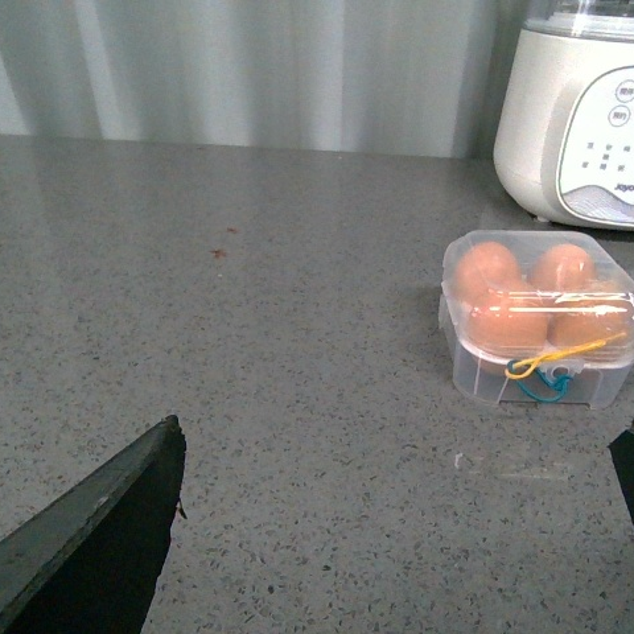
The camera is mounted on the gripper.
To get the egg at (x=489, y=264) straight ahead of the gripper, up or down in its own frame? Down
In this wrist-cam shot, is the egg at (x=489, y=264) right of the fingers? Yes
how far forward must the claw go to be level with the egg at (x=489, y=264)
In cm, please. 19.6 cm
